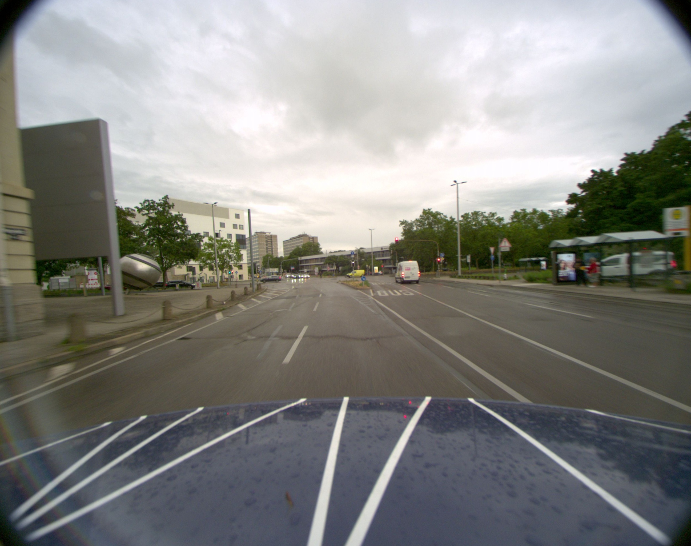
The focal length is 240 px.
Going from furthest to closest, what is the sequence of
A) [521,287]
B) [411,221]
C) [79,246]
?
[411,221] → [521,287] → [79,246]

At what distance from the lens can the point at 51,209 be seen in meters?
10.1

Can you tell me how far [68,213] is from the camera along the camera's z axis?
32.8 ft

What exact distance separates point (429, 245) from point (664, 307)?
47.0 meters

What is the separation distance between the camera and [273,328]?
7.72 meters

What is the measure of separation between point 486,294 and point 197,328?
16.1 metres

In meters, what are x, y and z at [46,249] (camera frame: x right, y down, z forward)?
(-12.59, -1.09, 10.18)

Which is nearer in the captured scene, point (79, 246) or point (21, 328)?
point (21, 328)

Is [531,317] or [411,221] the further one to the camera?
[411,221]

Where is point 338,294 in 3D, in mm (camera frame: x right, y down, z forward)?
(-654, 1397, 18154)

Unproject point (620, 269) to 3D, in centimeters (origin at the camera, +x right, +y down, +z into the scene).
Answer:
(1688, -41, 1497)

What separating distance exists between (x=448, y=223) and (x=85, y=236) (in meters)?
54.9

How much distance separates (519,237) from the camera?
58.9 metres

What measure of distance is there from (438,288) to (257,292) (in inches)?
661

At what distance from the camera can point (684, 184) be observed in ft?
85.9

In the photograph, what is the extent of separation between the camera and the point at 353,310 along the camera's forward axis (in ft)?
34.8

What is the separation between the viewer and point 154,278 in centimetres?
2005

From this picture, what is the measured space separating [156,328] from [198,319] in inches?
70.6

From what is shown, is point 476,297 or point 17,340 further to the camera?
point 476,297

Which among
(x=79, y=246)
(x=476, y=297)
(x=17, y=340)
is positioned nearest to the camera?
(x=17, y=340)

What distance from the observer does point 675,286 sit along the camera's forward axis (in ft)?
31.4

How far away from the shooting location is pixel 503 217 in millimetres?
57038

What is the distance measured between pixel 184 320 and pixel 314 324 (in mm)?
5253
